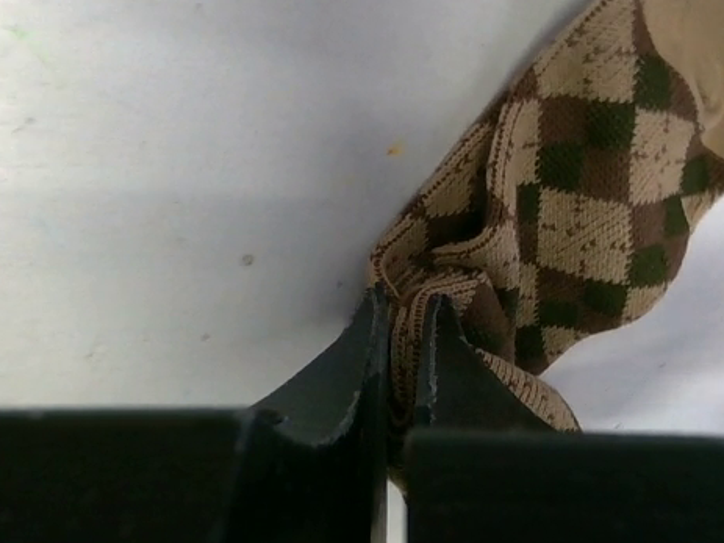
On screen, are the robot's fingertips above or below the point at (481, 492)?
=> Above.
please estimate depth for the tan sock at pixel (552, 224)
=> About 169mm.
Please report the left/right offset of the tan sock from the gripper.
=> Right 37mm.
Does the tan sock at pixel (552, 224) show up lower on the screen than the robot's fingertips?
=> No.
